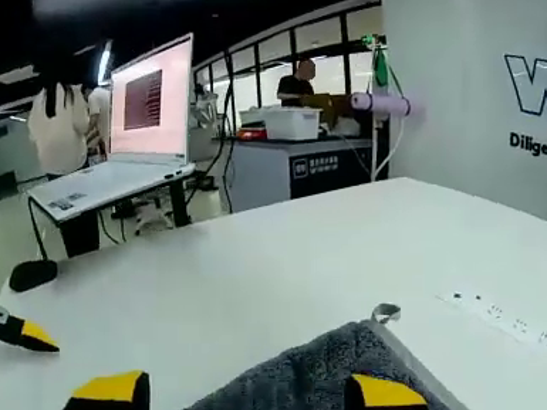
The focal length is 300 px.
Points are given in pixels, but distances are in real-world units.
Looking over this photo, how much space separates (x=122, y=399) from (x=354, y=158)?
257.5cm

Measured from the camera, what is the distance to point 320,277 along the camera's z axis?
405mm

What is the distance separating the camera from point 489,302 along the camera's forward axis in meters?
0.313

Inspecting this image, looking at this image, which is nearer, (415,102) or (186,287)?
(186,287)

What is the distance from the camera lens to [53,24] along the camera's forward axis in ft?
1.527

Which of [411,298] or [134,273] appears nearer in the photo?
[411,298]

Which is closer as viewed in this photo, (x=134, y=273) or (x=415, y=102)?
(x=134, y=273)

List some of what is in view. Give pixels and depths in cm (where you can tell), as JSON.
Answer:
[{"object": "table", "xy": [263, 283], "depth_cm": 39.5}, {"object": "screen", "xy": [147, 104], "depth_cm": 55.4}, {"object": "white power strip", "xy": [516, 322]}]

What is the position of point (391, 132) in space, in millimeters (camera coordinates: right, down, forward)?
(1065, -666, 2509)

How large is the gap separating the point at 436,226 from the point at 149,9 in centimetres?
71.4

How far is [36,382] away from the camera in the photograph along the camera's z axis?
194 mm

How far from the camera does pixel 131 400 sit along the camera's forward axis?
0.237ft

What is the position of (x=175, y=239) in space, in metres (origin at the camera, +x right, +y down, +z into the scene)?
(-0.186, 0.063, 0.545)

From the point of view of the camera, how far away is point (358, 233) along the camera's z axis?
1.801 feet

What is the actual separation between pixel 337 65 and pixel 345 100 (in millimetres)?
1418

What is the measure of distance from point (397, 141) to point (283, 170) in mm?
1119

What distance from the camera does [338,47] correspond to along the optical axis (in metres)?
3.488

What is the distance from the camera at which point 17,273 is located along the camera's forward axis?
1.227 ft
